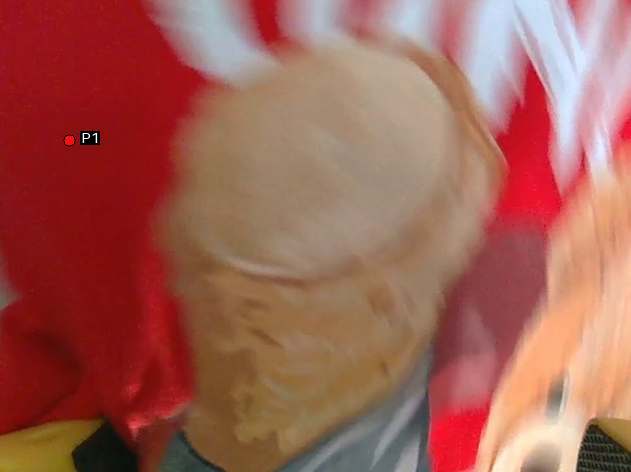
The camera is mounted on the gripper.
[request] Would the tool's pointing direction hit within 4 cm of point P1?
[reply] nope
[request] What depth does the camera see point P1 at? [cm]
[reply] I'd estimate 7.3 cm.
